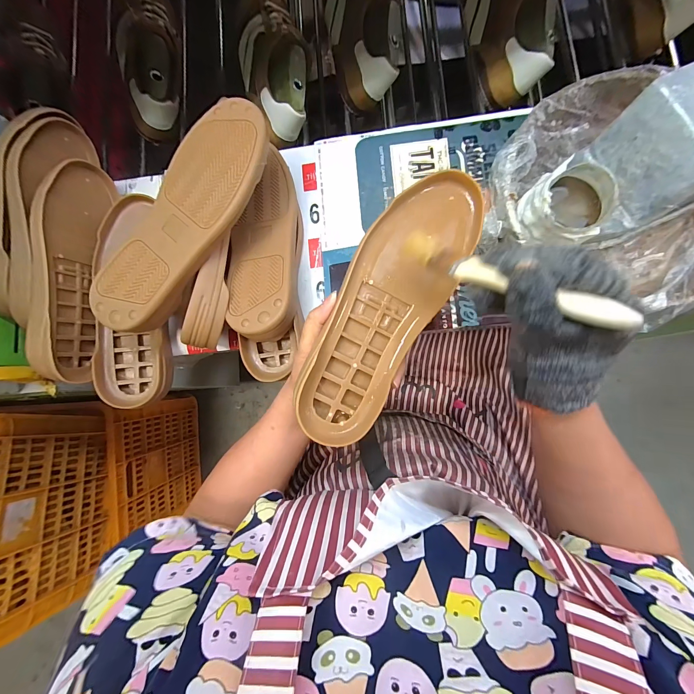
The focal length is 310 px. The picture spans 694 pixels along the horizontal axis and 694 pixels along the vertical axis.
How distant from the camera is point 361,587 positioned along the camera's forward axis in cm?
20.0

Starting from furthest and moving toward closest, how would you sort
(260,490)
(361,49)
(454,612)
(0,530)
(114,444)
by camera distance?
1. (114,444)
2. (0,530)
3. (361,49)
4. (260,490)
5. (454,612)

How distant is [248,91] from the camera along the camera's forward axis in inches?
17.59

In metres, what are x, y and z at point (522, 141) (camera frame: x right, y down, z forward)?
(0.191, -0.224, 0.342)

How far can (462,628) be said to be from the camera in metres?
0.182

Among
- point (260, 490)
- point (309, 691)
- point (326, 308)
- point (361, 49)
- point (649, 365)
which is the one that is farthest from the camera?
point (649, 365)

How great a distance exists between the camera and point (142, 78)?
0.436 m

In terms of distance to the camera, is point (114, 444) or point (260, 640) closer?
point (260, 640)

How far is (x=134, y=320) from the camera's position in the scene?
31.6 cm

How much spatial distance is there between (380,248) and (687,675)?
0.323 m

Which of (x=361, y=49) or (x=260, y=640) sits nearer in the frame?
(x=260, y=640)

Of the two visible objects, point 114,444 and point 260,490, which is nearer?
point 260,490

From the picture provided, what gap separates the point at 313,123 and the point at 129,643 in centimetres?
83.7

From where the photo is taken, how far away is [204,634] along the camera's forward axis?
0.580 feet

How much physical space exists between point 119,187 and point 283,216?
0.841 feet

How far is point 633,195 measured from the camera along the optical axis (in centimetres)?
30.9

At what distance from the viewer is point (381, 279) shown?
0.934 feet

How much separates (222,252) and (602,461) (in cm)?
39.6

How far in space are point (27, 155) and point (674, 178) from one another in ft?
2.173

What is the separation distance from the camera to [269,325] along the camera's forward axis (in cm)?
32.9

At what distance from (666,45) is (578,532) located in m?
0.627

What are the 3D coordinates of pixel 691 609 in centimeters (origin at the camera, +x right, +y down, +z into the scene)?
(22.6, 17.2, 20.5)

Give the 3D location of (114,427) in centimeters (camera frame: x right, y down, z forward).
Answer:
(-61.2, 21.1, 82.2)
